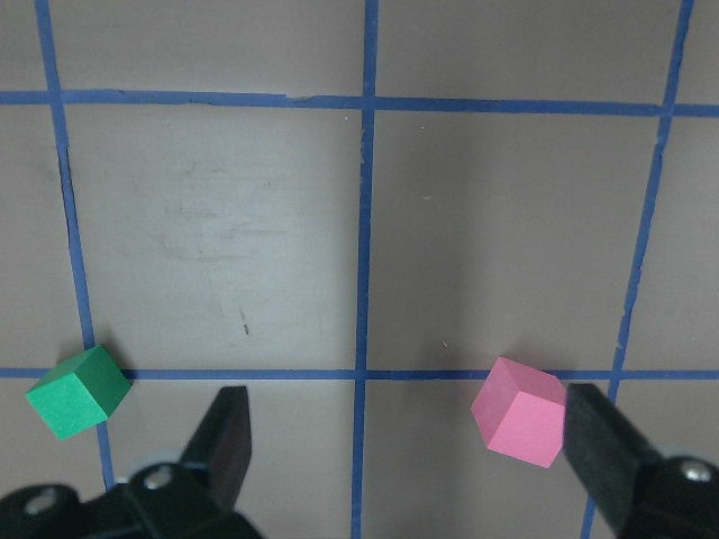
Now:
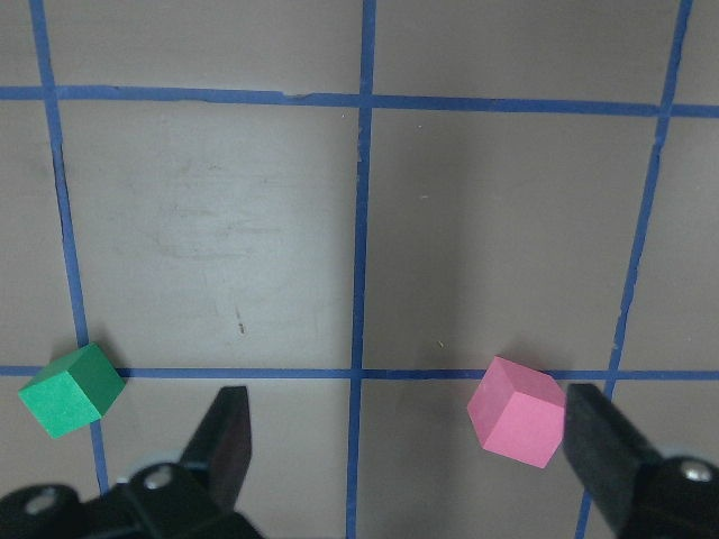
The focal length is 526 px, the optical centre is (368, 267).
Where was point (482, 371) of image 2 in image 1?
[486, 371]
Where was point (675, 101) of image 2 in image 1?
[677, 101]
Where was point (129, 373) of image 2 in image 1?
[135, 374]
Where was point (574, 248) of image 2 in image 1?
[577, 248]
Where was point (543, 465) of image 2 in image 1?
[547, 465]
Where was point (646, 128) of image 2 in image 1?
[648, 128]
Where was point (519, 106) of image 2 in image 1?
[521, 107]
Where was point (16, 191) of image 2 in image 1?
[23, 194]
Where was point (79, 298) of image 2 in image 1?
[85, 300]
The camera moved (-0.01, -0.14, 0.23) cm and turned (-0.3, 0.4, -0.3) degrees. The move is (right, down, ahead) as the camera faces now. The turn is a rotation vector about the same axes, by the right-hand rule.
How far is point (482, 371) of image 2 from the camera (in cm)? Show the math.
Same point in image 1: (486, 371)
Lens distortion: small
With the camera's turn undone = (486, 371) rotated by (0.3, -0.4, 0.3) degrees = (481, 369)
Disparity in y = 369 - 371 = -2 px, too small to triangulate
Depth by eye ≈ 48.4 cm
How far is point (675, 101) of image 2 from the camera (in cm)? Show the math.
Same point in image 1: (677, 101)
Lens distortion: small
With the camera's turn undone = (677, 101) rotated by (0.3, -0.4, 0.3) degrees = (673, 100)
Disparity in x = 673 - 675 = -2 px, too small to triangulate
Depth by eye ≈ 41.7 cm
